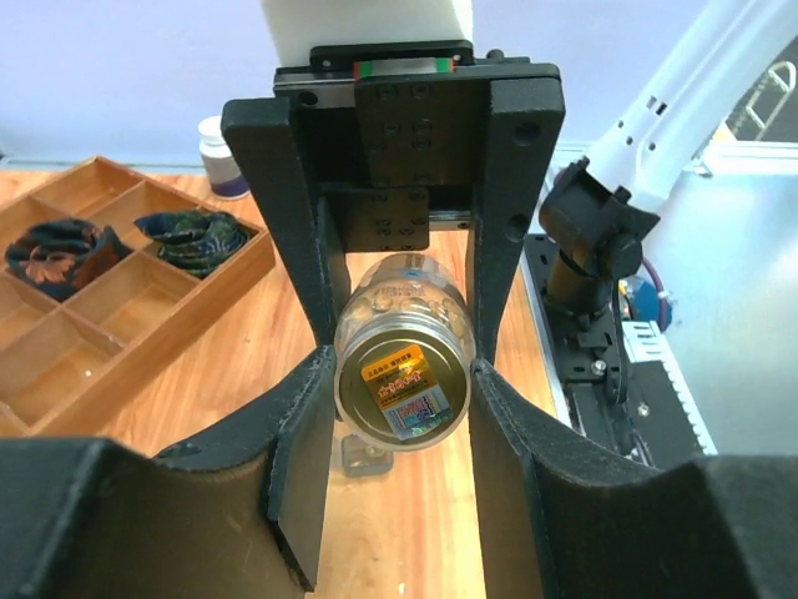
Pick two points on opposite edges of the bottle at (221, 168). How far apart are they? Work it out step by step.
Physical size ≈ 9.5 cm
Endpoints: (202, 120), (234, 198)
Size in the image = √((234 − 202)² + (198 − 120)²) = 84 px
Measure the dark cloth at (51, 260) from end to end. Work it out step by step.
Physical size ≈ 7.7 cm
Endpoints: (25, 281), (97, 227)
Size in the image = √((97 − 25)² + (281 − 227)²) = 90 px
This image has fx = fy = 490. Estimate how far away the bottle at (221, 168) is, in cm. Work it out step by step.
Depth = focal length × physical size ÷ size in the image = 490 × 9.5 ÷ 84 = 55.4 cm
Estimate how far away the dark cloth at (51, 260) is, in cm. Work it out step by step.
Depth = focal length × physical size ÷ size in the image = 490 × 7.7 ÷ 90 = 41.9 cm
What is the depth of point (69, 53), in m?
0.609
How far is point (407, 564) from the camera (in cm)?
34.1
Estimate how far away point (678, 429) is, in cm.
41.5
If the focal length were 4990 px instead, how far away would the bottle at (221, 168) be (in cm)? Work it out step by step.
Depth = focal length × physical size ÷ size in the image = 4990 × 9.5 ÷ 84 = 564.3 cm
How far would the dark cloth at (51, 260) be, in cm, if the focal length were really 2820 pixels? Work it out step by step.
Depth = focal length × physical size ÷ size in the image = 2820 × 7.7 ÷ 90 = 241.3 cm
